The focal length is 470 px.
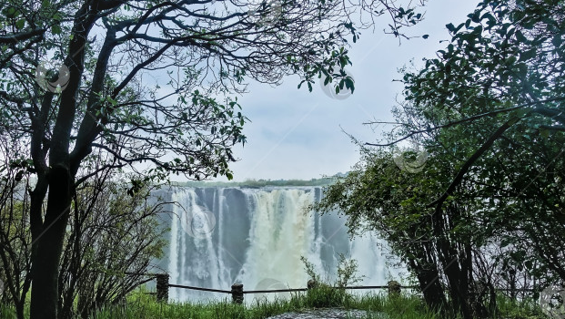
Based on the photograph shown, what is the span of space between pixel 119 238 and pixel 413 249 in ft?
13.2

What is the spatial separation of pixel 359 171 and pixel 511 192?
446 cm

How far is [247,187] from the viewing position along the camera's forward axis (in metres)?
20.4

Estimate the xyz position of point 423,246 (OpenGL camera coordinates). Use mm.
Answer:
(1913, -1188, -6520)

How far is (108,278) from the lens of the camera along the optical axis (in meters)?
6.11

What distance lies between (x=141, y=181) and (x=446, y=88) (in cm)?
316

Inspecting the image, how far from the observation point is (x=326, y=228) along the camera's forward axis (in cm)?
2000

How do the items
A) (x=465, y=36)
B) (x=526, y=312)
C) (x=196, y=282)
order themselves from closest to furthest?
(x=465, y=36) < (x=526, y=312) < (x=196, y=282)

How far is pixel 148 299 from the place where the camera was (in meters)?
8.88

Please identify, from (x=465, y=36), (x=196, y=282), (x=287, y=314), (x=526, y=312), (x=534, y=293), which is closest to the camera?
(x=465, y=36)

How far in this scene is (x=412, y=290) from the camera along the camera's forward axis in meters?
7.87

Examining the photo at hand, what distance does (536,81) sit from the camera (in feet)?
10.7

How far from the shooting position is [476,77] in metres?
3.46

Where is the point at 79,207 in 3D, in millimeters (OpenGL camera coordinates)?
(-2731, -643, -6121)

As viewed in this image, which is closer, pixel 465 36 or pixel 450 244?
pixel 465 36

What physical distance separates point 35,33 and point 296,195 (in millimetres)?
16739

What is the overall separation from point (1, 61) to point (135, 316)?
13.4 feet

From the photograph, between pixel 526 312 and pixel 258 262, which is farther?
pixel 258 262

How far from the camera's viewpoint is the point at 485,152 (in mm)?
3992

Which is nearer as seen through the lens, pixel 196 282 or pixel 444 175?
pixel 444 175

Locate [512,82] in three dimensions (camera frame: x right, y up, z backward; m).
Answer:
(1.56, 0.52, -3.31)

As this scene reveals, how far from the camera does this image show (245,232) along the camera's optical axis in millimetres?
19553

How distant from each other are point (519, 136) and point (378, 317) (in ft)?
11.8
